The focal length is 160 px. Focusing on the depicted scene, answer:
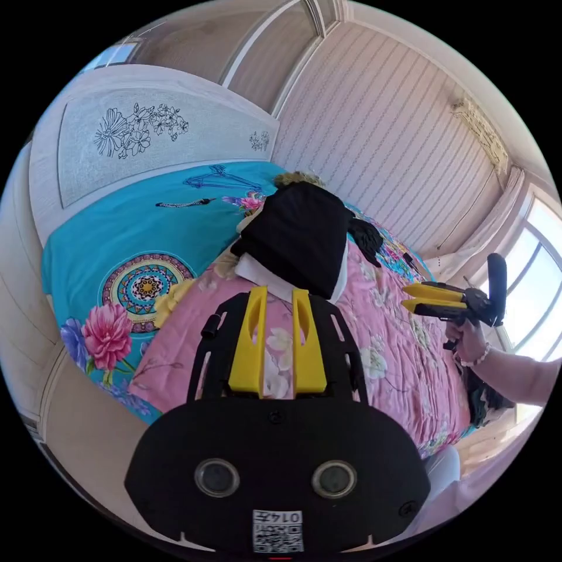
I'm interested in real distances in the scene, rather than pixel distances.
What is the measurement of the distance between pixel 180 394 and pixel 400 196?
2.667 m

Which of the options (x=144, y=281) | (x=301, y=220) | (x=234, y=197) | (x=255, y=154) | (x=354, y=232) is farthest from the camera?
(x=255, y=154)

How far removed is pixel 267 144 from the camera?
4.689 feet

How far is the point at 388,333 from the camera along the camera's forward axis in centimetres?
56.6

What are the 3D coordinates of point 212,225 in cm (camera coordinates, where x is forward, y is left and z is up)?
(55.8, 26.6, 23.1)

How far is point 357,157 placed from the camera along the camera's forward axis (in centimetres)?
152.8

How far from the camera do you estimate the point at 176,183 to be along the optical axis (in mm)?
640

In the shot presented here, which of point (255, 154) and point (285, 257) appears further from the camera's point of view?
point (255, 154)

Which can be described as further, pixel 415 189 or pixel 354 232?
pixel 415 189

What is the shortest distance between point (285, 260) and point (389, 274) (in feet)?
2.722

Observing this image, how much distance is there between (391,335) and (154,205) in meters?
1.081

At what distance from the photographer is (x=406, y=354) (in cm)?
53.3

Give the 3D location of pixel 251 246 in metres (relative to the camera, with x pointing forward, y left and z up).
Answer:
(0.392, 0.080, 0.101)

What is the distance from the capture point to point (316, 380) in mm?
63

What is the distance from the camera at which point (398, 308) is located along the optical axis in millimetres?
733

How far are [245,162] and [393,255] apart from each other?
163.0 cm

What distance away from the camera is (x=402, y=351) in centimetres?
53.6

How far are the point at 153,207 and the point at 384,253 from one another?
1534 millimetres

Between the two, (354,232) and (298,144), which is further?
(298,144)

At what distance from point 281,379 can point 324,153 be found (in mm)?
2296

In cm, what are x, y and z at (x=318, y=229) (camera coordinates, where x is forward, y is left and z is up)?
(47.0, -10.3, 17.5)

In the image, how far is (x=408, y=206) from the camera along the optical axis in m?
1.725

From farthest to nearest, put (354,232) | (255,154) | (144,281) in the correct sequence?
(255,154)
(354,232)
(144,281)
